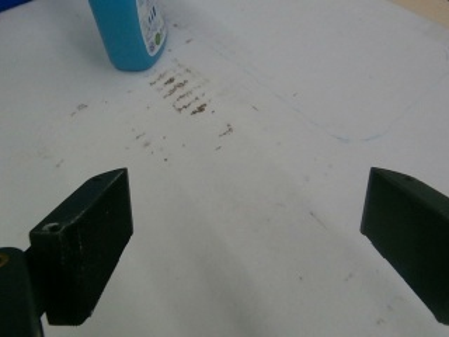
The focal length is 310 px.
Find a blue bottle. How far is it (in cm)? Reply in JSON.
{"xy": [131, 24], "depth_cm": 24.5}
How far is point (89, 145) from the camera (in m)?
0.241
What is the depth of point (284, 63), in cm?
28.7
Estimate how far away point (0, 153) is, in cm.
23.9
